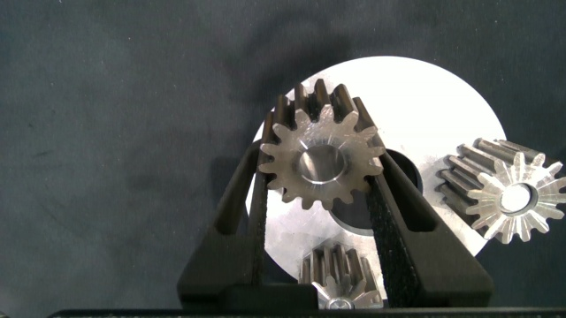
Query: Is the larger gear located at <320, 145> less than 0.13 metres from the camera? Write 1 for yes and 0 for no.
Result: 1
Query: How far off is the white disc located at <424, 97> from whoever took this picture (metres)? Leave out the unit.
Result: 0.136
Query: How distant is the white disc located at <424, 97> from the spot at <385, 111> (metres)? Leave out the unit.
Result: 0.019
Query: Checking: how far is the spot at <205, 162> from my camera right now (metres)? Leave out the unit.
Result: 0.160
Query: Quick one: depth of the spot at <382, 18> (metres)? Leave out the unit.
Result: 0.133
Query: What depth does the camera see the spot at <167, 263> at (metres)? Leave out the unit.
Result: 0.182
